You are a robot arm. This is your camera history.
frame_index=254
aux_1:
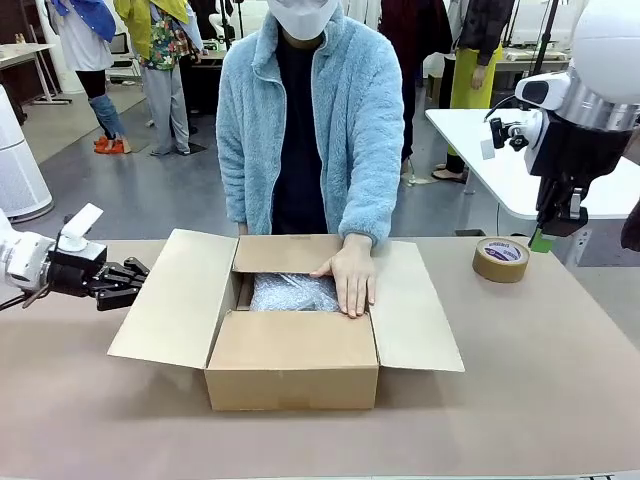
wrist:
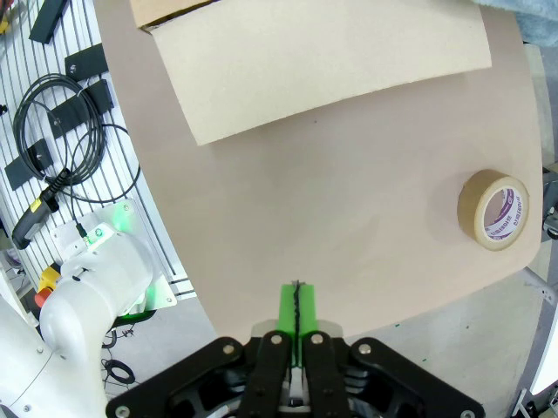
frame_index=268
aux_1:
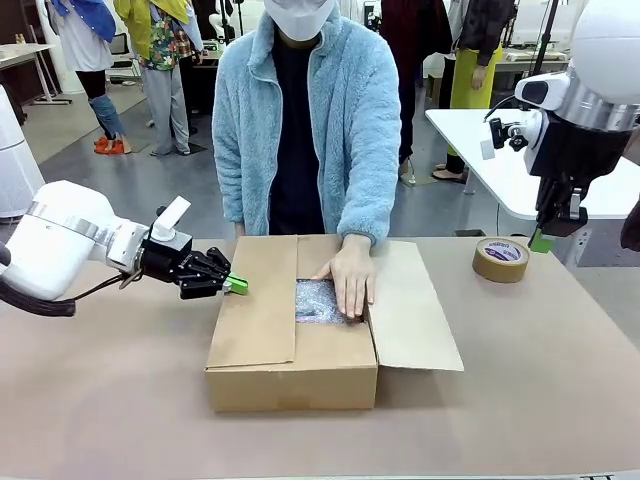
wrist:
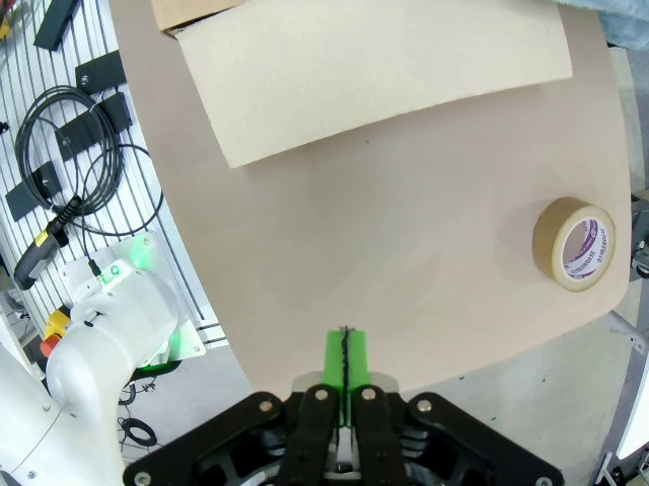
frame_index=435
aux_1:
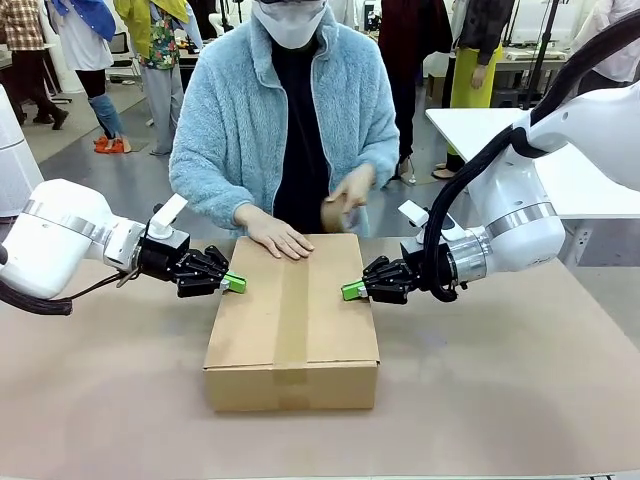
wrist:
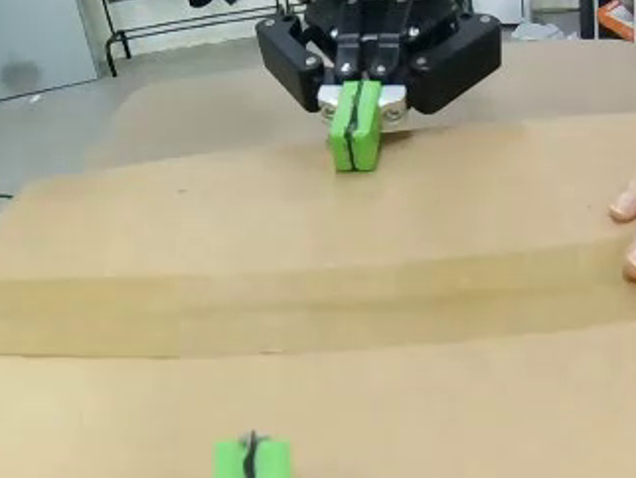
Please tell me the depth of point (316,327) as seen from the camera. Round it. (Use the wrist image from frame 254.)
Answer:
In camera coordinates, point (316,327) has a depth of 0.11 m.
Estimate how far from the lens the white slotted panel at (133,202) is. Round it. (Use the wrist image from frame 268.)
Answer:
The estimated depth of the white slotted panel at (133,202) from the camera is 0.53 m.
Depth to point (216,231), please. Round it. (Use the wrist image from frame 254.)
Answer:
The depth at point (216,231) is 0.41 m.
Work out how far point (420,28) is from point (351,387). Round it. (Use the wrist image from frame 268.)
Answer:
From point (420,28) to point (351,387) it is 0.25 m.
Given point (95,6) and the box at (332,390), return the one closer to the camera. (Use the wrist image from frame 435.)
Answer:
Of point (95,6) and the box at (332,390), the lower depth value goes to the box at (332,390).
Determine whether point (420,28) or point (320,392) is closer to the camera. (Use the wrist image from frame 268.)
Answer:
In the depth comparison of point (420,28) and point (320,392), the closer one is point (320,392).
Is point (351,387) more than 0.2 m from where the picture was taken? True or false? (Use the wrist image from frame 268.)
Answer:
False.
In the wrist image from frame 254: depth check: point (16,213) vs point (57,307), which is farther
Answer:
Of point (16,213) and point (57,307), the one sitting further away is point (16,213).
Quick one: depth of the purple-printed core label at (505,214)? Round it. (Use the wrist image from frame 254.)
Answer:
The camera's distance to the purple-printed core label at (505,214) comes out to 0.39 m.
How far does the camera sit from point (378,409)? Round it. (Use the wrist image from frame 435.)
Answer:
The photo places point (378,409) at a depth of 0.18 m.
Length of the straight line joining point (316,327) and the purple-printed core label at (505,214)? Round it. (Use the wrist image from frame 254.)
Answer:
Taking depth into account, point (316,327) and the purple-printed core label at (505,214) are 0.44 m apart.
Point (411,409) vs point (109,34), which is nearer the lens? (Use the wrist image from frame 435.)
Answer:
In the comparison between point (411,409) and point (109,34), the closer to the camera is point (411,409).
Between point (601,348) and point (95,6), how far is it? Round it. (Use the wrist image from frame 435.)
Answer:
From point (95,6) to point (601,348) it is 4.08 m.
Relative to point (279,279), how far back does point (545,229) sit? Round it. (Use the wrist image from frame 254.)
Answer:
How much farther point (545,229) is than point (279,279) from the camera: 0.47 m.
